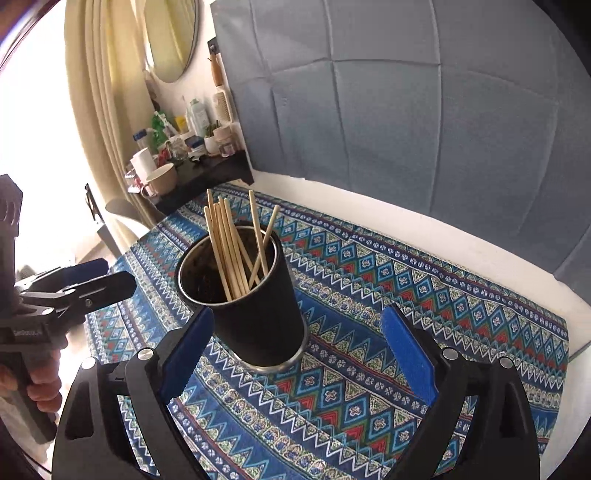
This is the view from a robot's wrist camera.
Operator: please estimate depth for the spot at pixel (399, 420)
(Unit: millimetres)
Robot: 190
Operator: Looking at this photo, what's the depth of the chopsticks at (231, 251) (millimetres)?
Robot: 235
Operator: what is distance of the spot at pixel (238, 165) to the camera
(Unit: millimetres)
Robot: 727
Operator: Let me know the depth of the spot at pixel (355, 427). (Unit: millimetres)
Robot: 196
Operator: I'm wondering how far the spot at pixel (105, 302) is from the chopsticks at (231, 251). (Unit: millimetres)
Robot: 146
